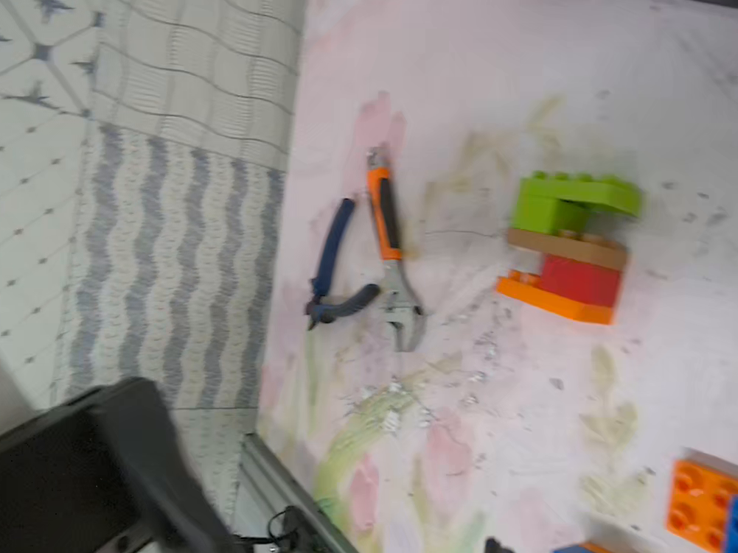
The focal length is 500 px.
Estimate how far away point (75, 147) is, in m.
0.621
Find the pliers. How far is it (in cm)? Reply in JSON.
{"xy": [404, 313], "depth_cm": 42.2}
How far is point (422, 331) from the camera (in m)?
0.419
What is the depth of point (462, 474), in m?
0.364
